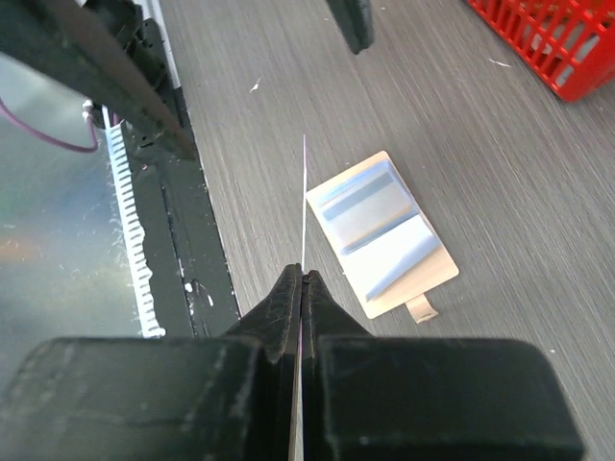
Seen from the camera, point <76, 15> lies at a depth of 11 centimeters.
Of point <446, 162> and point <76, 86>, the one with the larger depth is point <446, 162>.
The picture puts point <49, 130> at a depth of 56 centimeters.
